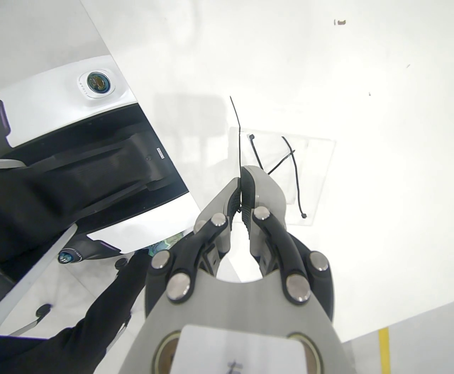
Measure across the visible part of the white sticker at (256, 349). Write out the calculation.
Physical size ≈ 3.5 cm
Endpoints: (176, 349), (303, 349)
Size in pixels = 303 − 176 = 127 px
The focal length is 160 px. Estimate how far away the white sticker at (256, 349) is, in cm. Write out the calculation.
Depth = focal length × physical size / size in pixels = 160 × 3.5 / 127 = 4.4 cm
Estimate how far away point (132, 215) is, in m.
0.517
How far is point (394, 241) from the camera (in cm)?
24.6
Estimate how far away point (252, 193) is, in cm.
10.6
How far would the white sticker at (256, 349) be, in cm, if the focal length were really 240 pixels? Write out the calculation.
Depth = focal length × physical size / size in pixels = 240 × 3.5 / 127 = 6.6 cm
